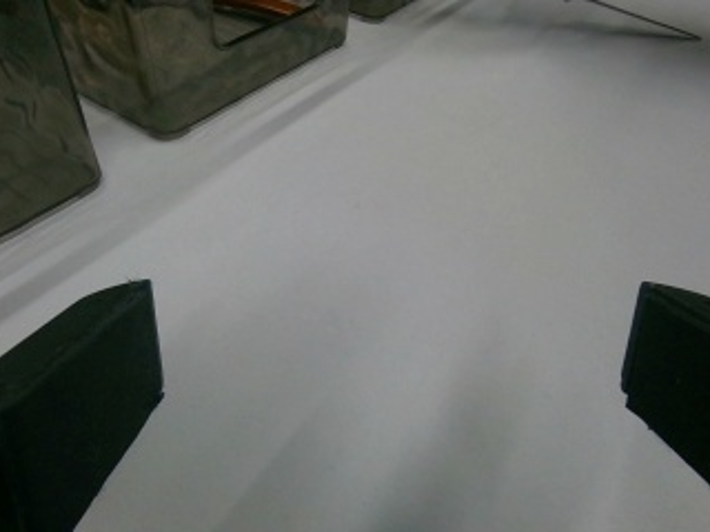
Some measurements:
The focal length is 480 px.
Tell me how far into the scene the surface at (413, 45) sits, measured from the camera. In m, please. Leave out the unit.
0.311
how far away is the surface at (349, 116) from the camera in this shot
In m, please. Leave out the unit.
0.248
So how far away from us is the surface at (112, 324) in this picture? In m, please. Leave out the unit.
0.070
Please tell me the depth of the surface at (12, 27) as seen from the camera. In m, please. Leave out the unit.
0.141
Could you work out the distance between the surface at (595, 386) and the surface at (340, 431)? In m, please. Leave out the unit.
0.086
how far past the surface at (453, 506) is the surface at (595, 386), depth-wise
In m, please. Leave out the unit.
0.030
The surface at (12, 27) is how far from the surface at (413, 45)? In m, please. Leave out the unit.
0.231
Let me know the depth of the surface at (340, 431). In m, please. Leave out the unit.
0.140
